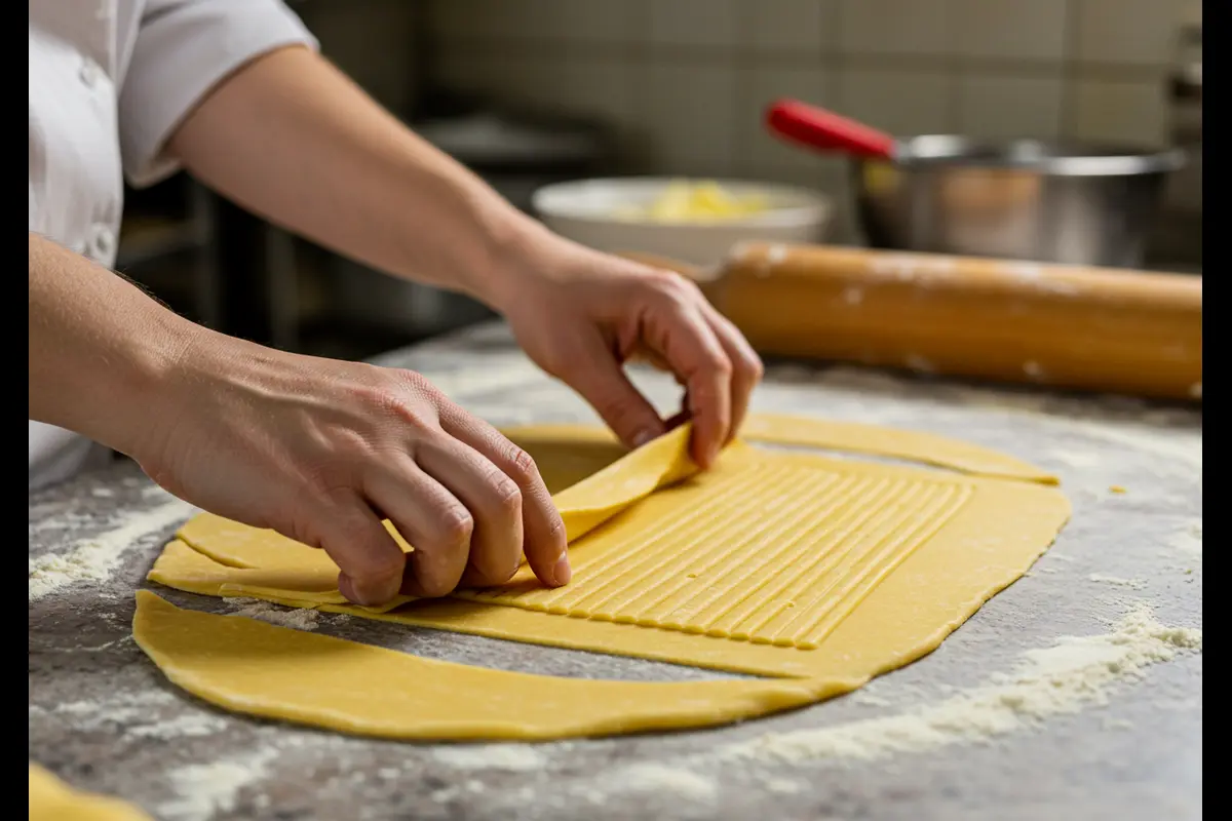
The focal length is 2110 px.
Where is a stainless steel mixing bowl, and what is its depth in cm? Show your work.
Position in the image: (1014, 199)
Endpoints: (856, 195), (1157, 202)
Size in the image = √((1157 - 856)² + (202 - 195)²) = 301 px
Physical size ≈ 19.1 cm
Distance from the camera = focal length × physical size / size in the image = 2110 × 19.1 / 301 = 133.9 cm
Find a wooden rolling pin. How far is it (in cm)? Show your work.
Position in the image: (965, 316)
Endpoints: (629, 258), (1201, 341)
Size in the image = √((1201 - 629)² + (341 - 258)²) = 578 px
Physical size ≈ 33.3 cm
Distance from the camera = focal length × physical size / size in the image = 2110 × 33.3 / 578 = 121.6 cm
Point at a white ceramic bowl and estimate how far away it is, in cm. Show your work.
Position in the image: (679, 239)
Endpoints: (536, 211), (830, 222)
Size in the image = √((830 - 536)² + (222 - 211)²) = 294 px
Physical size ≈ 19.2 cm
Distance from the camera = focal length × physical size / size in the image = 2110 × 19.2 / 294 = 137.8 cm
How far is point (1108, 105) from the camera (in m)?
1.610
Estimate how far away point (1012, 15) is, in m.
1.629
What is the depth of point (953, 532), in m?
0.965
